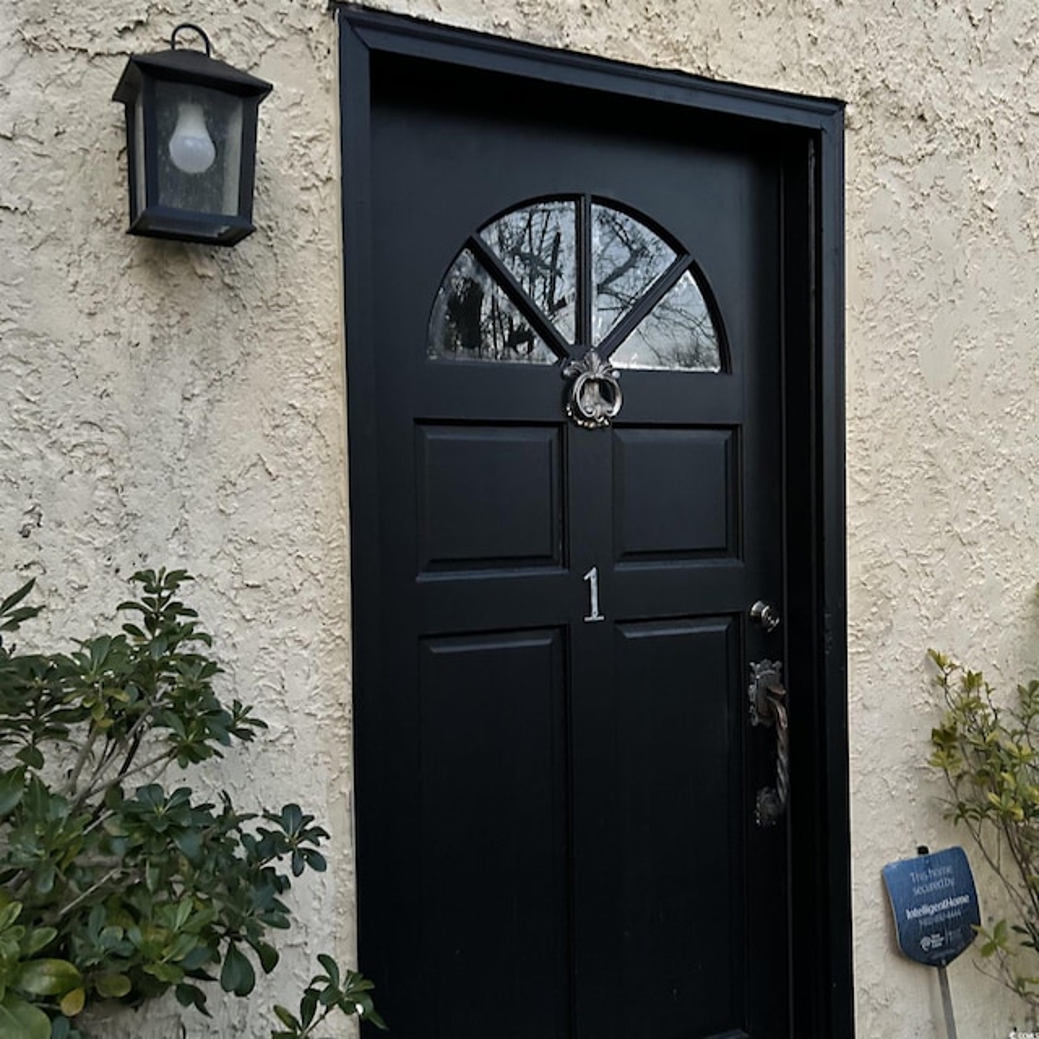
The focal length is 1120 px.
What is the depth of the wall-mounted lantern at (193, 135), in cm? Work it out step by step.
Endpoints: (191, 23), (191, 243)
Physical span: about 37.2 cm
Apparent span = 243 - 23 = 220 px
Depth = focal length * physical span / apparent span = 1120 * 37.2 / 220 = 189.4 cm
